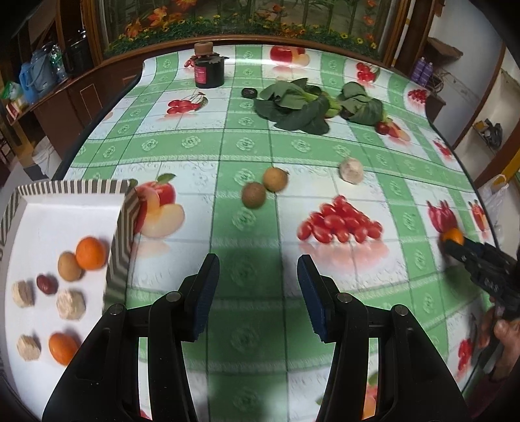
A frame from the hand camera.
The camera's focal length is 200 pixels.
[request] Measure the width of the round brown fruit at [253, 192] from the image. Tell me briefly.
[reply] Around 2.1 cm, I'd say.
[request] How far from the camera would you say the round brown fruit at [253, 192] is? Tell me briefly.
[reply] The depth is 17.2 cm.
